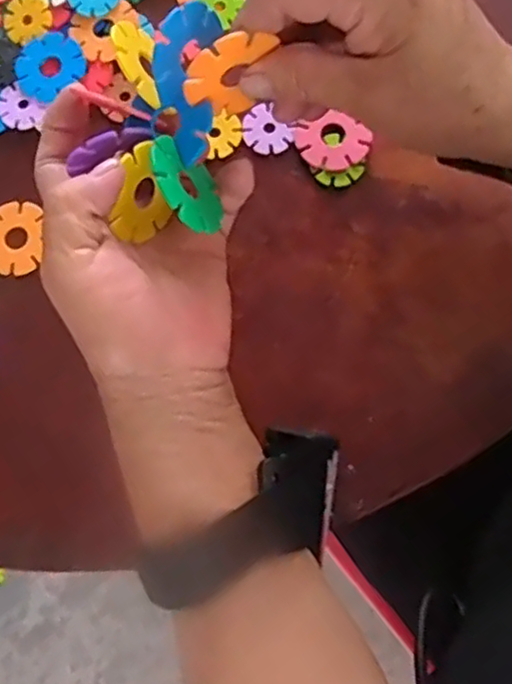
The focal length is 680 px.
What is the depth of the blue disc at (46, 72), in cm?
41.8
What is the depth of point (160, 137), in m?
0.25
